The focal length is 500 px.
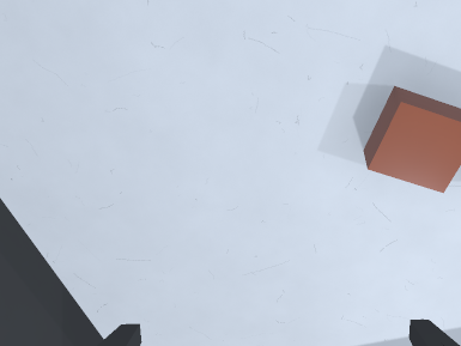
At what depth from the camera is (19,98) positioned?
39.2 centimetres

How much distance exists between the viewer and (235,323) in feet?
1.60

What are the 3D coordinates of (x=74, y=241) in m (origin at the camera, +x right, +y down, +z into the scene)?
(-0.137, 0.061, 0.457)

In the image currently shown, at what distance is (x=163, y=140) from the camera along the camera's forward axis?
0.40 m

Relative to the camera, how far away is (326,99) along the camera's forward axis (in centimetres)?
36.2

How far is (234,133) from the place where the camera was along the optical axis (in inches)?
15.15

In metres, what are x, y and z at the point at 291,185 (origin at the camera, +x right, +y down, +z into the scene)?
(0.049, 0.010, 0.401)

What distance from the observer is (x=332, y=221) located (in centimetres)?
41.4

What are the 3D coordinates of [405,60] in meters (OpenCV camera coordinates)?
(0.120, -0.077, 0.341)

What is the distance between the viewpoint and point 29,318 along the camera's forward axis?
1.869ft

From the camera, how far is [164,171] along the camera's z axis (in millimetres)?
409

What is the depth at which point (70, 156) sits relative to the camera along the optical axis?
0.41 m
